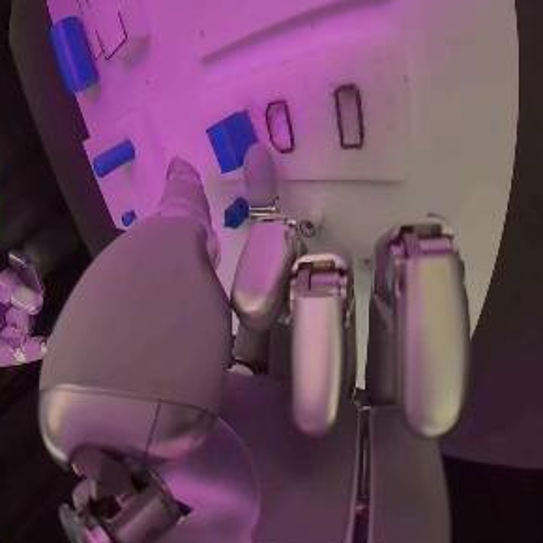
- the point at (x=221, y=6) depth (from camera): 3.9 in
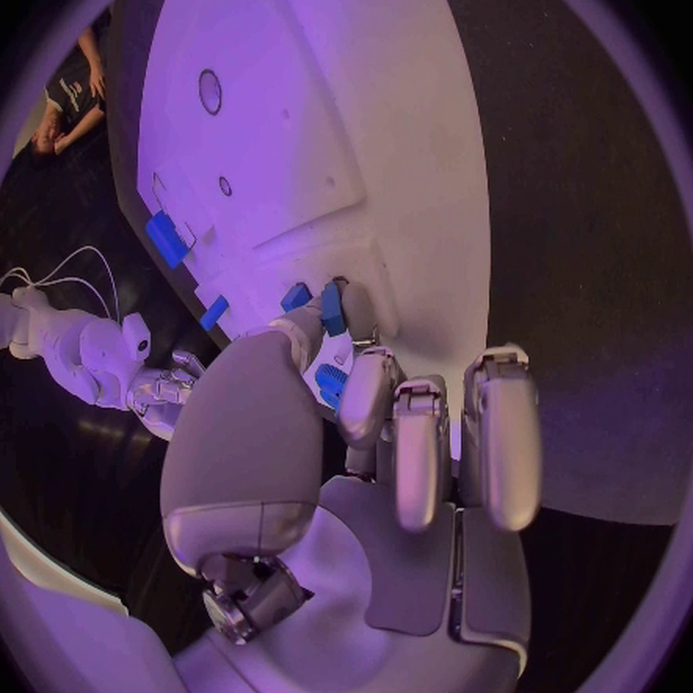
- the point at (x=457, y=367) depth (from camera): 5.4 in
